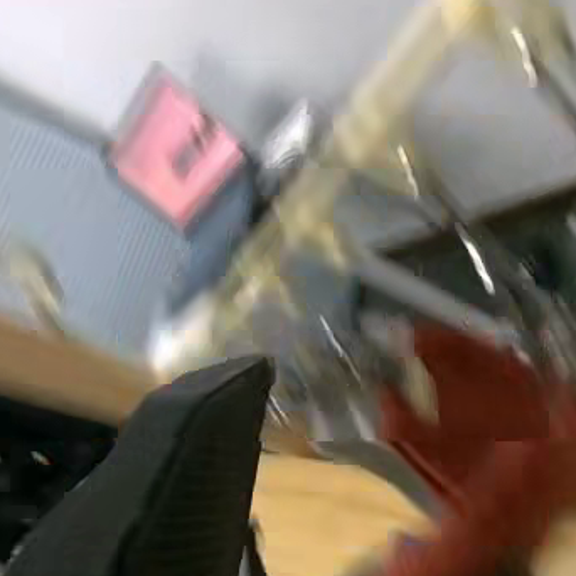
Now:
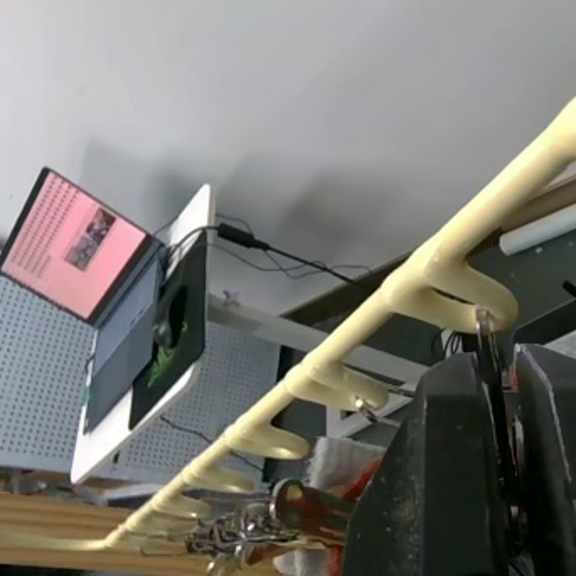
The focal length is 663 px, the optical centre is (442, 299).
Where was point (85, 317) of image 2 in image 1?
[176, 222]
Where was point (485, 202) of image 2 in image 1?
moved
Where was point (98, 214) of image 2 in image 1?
[200, 124]
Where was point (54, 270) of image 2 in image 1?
[154, 173]
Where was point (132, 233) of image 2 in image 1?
[229, 146]
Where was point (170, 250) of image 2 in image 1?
[263, 167]
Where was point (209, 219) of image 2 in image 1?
[304, 140]
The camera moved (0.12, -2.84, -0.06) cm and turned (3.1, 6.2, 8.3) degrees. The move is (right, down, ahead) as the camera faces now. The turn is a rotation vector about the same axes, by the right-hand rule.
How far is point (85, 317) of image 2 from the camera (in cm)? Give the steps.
Match in image 1: (176, 222)
Lens distortion: small
Corrected for the turn = (176, 222) rotated by (-3.1, -6.2, -8.3) degrees = (84, 301)
Disparity in y = 301 - 317 = -16 px
Pixels from centre = 301 - 299 = 2 px
Depth = (focal length × move down - pixels from centre × move ahead) / disparity = (663 × (-2.84) - 2 × (-0.06)) / (-16) = (-1882.92 - (-0.12)) / (-16) = -1882.8 / (-16) = 117.7 cm
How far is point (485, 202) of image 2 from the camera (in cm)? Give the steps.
Match in image 1: it moved, so can't triangulate
Depth ≈ 9.9 cm
